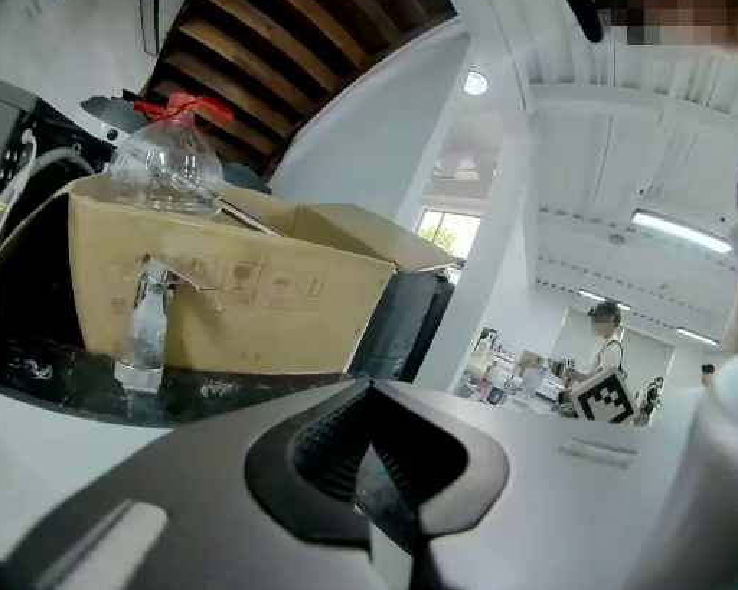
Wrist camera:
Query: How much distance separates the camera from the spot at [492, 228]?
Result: About 132.3 centimetres.
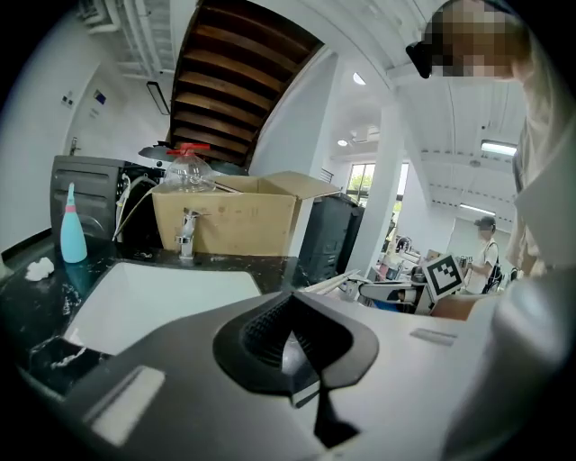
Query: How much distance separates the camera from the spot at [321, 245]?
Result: About 115.0 centimetres.
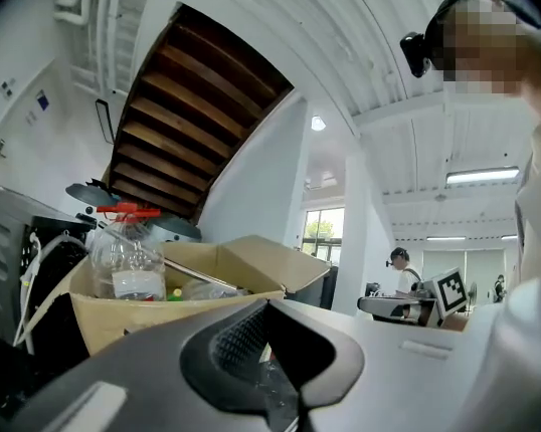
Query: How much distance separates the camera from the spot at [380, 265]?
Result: About 481.1 centimetres.
